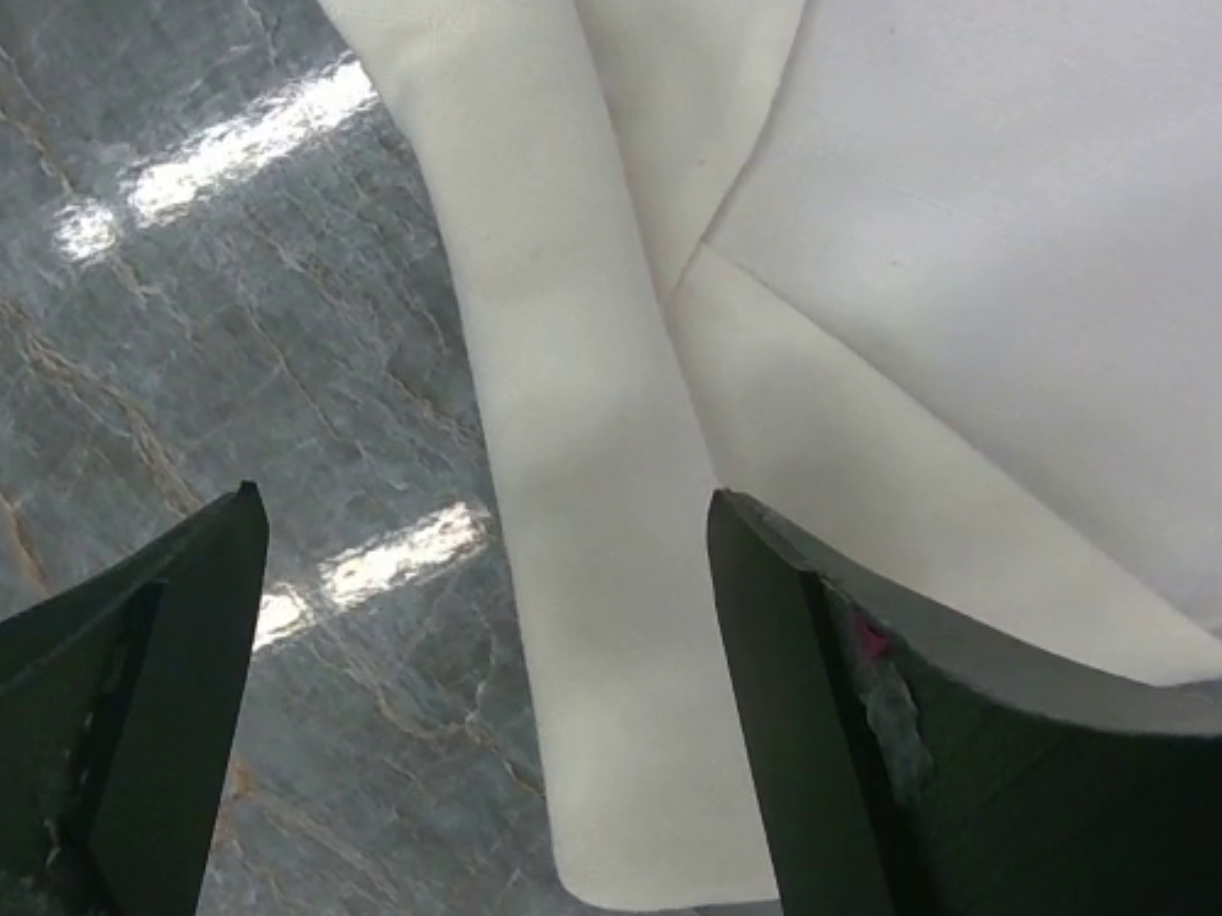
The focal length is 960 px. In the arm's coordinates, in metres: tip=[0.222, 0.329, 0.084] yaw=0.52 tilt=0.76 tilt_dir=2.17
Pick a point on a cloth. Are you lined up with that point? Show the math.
Cloth: pixel (880, 233)
Spot straight below the gripper: (500, 469)
Gap right in the picture ≈ 0.079 m
Gap up in the picture ≈ 0.046 m
Picture right, in the arm's axes = (cos(yaw), sin(yaw)) = (cos(0.52), sin(0.52)) = (0.868, 0.497)
Picture up, in the arm's axes = (-sin(yaw), cos(yaw)) = (-0.497, 0.868)
Move = gap right × picture right + gap up × picture up = 0.079 × (0.868, 0.497) + 0.046 × (-0.497, 0.868) = (0.046, 0.079) m
Target = tip + move = (0.222, 0.329) + (0.046, 0.079) = (0.268, 0.408) m
Distance to move = √(0.046² + 0.079²) = 0.091 m
Lined up (within 0.02 m)? 0.091 ≥ 0.02, so no
